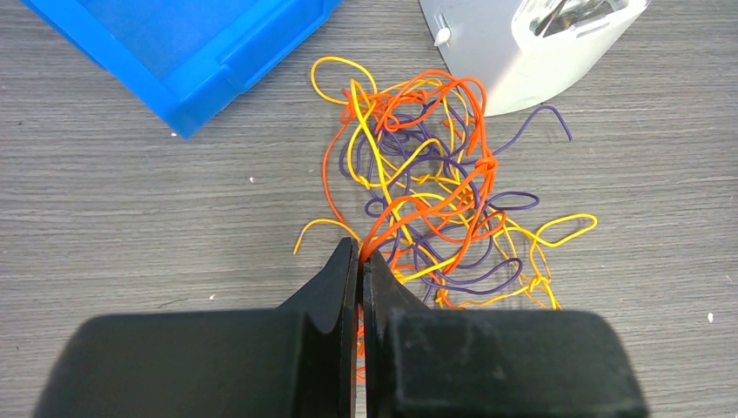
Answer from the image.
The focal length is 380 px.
The point at column 150, row 180 has a depth from the camera of 8.9 inches.
Taking depth into account, the point at column 103, row 301 and the point at column 117, row 129 are 4.1 inches apart.
The point at column 604, row 81 lies at a distance from the point at column 188, row 307 of about 12.2 inches.
The distance from the point at column 150, row 180 to the point at column 653, row 368 is 13.1 inches.
